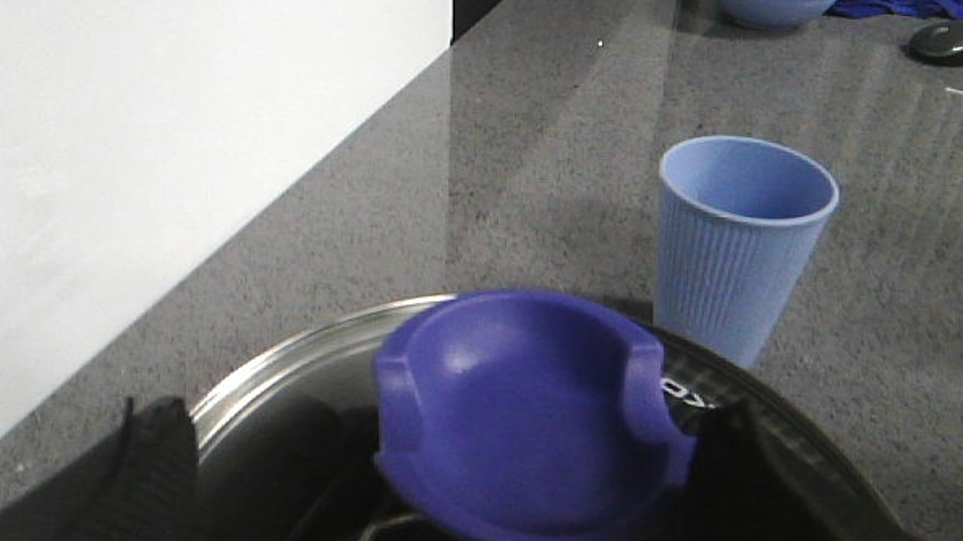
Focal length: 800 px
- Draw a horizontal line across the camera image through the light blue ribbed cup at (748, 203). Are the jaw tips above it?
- No.
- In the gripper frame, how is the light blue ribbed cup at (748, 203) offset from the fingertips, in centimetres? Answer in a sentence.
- It's 16.3 centimetres to the right, 6.2 centimetres down and 30.0 centimetres forward.
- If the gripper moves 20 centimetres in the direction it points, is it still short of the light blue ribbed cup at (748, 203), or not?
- Yes.
